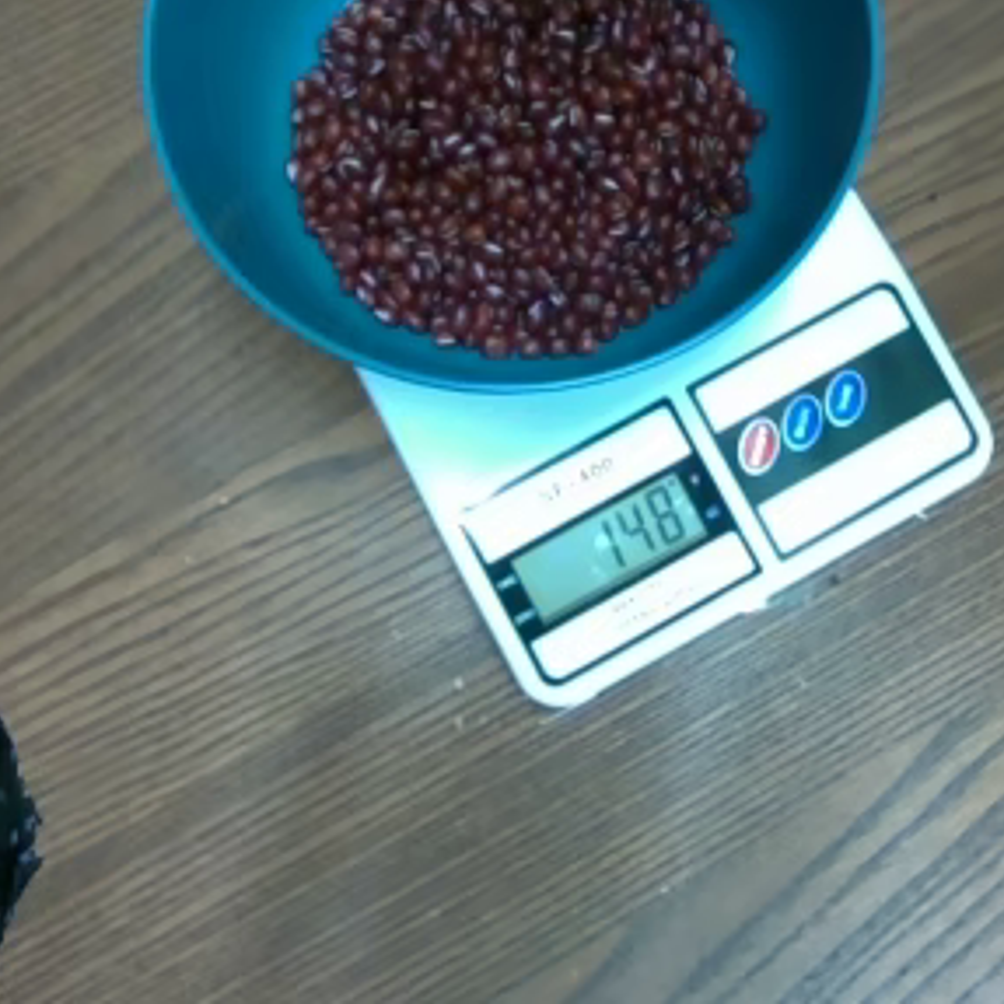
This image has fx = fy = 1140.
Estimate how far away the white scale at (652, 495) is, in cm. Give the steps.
Real size ~ 15.3 cm
Edges: (448, 548), (924, 311)
Size in the image = sqrt((924 - 448)**2 + (548 - 311)**2) = 532 px
Depth = focal length * real size / size in the image = 1140 * 15.3 / 532 = 32.8 cm
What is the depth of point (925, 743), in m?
0.323
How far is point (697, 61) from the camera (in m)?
0.312
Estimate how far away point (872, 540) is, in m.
0.335
